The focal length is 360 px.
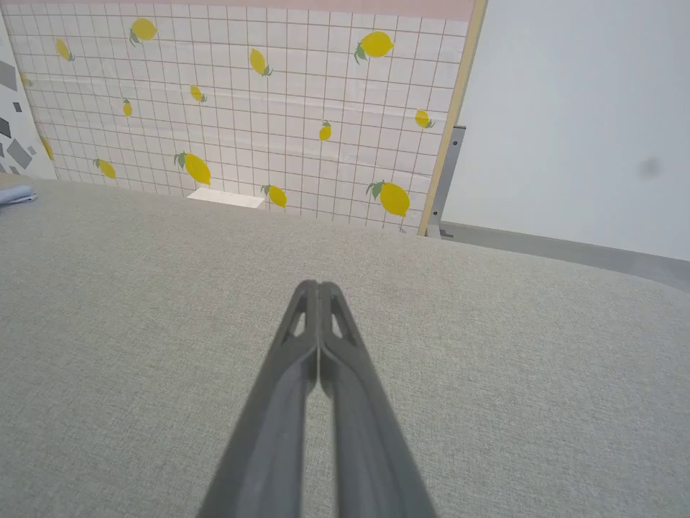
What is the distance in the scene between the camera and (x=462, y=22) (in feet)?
2.448

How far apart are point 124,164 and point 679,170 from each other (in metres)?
1.595

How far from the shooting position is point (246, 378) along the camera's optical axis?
25.8 cm

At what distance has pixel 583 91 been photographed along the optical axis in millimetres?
941

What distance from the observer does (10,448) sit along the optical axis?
0.197m

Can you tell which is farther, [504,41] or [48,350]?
[504,41]

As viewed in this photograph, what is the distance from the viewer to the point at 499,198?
1125 mm

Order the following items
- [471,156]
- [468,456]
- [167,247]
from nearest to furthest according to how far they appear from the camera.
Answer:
[468,456]
[167,247]
[471,156]

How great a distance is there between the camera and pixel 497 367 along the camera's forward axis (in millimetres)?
300

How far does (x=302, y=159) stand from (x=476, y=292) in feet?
2.281

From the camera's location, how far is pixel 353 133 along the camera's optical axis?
901mm

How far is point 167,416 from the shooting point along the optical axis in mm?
227

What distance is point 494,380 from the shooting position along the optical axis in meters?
0.288

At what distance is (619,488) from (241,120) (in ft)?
3.190

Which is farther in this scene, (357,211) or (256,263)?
(357,211)

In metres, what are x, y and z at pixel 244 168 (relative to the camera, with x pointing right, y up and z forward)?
(-0.291, 0.261, 0.998)

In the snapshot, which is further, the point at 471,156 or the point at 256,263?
the point at 471,156

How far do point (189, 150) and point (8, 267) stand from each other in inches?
29.71

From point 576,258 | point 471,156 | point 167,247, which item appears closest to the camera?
point 167,247

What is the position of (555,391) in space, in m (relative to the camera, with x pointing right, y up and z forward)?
(0.161, -0.102, 0.289)

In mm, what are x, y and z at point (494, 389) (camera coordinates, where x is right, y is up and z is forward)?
(112, -99, 281)

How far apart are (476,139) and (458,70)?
0.286 metres

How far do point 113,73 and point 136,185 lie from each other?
1.114ft
